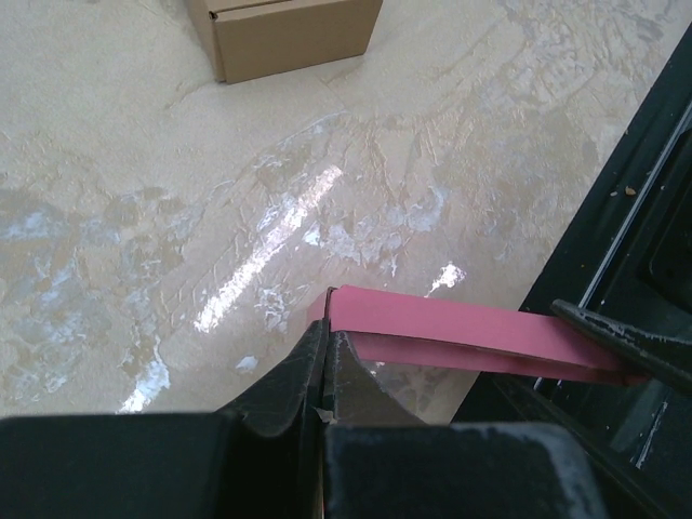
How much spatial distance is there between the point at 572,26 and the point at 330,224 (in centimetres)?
24.0

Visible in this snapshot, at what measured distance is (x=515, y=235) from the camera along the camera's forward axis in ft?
0.863

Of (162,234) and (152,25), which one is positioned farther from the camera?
(152,25)

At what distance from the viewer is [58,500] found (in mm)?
29

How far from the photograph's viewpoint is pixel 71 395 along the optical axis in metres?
0.203

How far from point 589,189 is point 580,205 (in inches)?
0.59

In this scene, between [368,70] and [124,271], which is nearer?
[124,271]

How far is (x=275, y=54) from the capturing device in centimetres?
23.8

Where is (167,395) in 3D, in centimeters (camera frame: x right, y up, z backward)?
(-9.3, -6.6, -21.0)

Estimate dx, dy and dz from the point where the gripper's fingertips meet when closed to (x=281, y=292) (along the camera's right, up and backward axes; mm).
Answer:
(-31, 8, -82)

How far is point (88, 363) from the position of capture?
207 mm

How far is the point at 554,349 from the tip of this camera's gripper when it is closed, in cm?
8.6

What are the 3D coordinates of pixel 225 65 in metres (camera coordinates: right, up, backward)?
(-0.071, 0.109, -0.232)

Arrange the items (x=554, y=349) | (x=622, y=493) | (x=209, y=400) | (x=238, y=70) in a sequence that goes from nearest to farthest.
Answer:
1. (x=622, y=493)
2. (x=554, y=349)
3. (x=209, y=400)
4. (x=238, y=70)

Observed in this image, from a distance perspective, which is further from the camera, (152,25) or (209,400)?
(152,25)

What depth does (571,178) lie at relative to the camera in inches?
11.00

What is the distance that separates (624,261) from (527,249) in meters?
0.068

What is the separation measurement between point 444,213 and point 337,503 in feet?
0.787

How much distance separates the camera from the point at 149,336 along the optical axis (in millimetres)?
214

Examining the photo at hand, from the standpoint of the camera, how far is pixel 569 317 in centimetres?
15.9

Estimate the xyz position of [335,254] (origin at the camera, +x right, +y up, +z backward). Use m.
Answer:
(-0.010, 0.005, -0.240)

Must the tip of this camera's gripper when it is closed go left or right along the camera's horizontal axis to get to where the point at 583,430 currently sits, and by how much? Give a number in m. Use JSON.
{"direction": "right", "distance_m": 0.083}

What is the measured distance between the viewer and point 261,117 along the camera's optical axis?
0.249 metres

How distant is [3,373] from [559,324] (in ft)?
0.827

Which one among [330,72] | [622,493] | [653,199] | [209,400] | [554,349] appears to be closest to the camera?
[622,493]

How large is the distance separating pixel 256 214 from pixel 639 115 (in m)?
0.280

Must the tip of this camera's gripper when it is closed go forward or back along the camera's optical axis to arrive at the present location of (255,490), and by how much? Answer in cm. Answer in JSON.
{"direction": "back", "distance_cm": 10.0}
